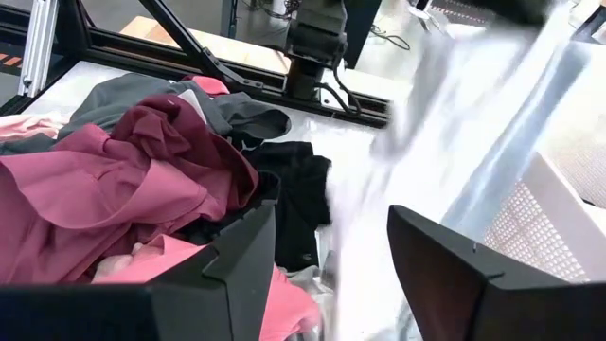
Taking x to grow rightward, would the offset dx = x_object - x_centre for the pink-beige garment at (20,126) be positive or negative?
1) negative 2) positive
1)
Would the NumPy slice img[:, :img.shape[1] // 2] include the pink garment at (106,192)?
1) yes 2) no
1)
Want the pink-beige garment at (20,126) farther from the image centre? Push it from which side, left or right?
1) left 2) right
2)
